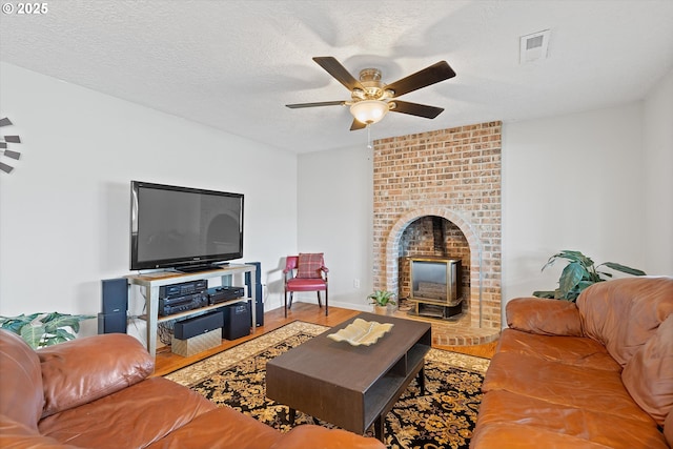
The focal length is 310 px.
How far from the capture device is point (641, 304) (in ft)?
5.58

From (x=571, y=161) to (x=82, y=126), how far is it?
4701mm

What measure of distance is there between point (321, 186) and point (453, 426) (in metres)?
3.70

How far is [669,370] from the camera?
1261 millimetres

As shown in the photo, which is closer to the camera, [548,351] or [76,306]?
[548,351]

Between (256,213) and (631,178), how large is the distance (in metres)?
4.23

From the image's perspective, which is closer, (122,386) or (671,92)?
(122,386)

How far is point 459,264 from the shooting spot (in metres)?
3.91

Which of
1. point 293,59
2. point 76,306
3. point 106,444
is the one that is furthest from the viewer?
point 76,306

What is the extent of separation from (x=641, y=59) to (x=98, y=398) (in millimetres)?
3837

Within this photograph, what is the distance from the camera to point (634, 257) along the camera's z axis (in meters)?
3.04

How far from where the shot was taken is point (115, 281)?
262 centimetres

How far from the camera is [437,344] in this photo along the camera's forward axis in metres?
3.21

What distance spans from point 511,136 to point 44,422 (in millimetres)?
4303

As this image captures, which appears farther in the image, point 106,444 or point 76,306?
point 76,306

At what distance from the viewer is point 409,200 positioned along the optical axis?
412 centimetres

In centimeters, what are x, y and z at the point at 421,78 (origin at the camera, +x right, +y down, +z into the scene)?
(52, -90, 194)

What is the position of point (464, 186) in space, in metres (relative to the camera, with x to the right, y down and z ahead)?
(1.54, -0.46, 3.77)

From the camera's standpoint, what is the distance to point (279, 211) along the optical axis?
4.82 metres

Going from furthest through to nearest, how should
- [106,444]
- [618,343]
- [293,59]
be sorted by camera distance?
1. [293,59]
2. [618,343]
3. [106,444]

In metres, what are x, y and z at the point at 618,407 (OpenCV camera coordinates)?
(1.18, 0.77, 1.32)

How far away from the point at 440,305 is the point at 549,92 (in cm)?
247

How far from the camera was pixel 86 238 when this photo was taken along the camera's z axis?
271 cm
